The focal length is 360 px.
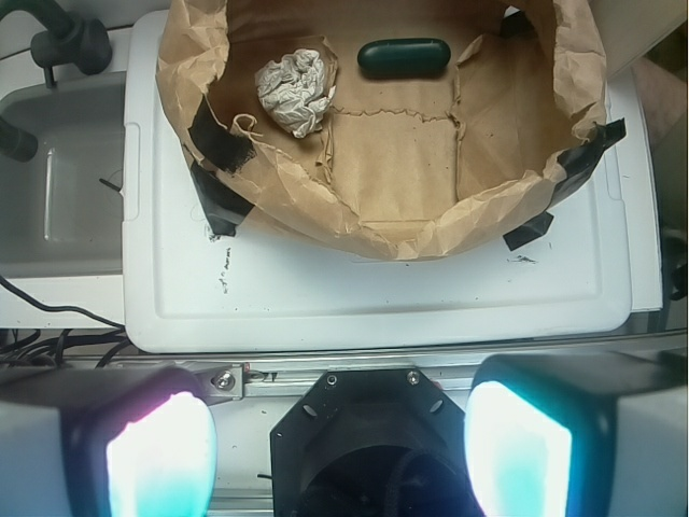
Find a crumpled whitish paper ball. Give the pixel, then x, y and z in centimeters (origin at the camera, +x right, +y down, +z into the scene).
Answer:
(294, 89), at (-2.4, -12.7, 25.6)

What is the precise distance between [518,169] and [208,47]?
244 mm

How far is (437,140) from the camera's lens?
0.289 m

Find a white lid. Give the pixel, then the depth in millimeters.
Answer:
(376, 290), 282 millimeters

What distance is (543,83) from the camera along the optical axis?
0.868 ft

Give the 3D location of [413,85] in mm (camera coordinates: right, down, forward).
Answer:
(72, -149, 291)

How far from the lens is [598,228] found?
28.2 cm

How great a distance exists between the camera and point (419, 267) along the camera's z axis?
0.925 feet

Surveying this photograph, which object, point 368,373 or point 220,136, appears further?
point 368,373

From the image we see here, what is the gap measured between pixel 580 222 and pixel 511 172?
0.072 m

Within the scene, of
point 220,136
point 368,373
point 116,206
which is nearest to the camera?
point 220,136

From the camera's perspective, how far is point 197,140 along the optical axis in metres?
0.169

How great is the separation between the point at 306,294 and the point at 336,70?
0.614ft

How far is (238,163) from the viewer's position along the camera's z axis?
0.169 meters

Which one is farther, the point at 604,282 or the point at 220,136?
the point at 604,282

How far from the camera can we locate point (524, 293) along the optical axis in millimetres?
279

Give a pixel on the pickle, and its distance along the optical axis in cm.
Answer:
[403,57], 27.7 cm

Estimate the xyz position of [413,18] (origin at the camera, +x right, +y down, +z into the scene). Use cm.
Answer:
(7.3, -20.6, 28.7)

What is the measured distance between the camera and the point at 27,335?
0.300 m

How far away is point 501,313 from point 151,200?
30.0 cm

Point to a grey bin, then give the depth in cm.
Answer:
(53, 183), 37.3 cm
